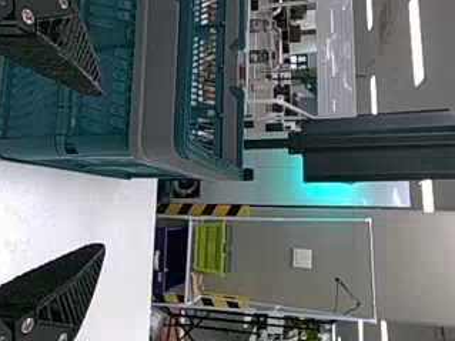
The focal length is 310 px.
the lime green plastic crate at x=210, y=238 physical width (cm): 20
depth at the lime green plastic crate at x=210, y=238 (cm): 197
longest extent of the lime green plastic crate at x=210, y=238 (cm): 31
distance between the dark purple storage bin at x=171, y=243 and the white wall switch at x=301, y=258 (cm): 89
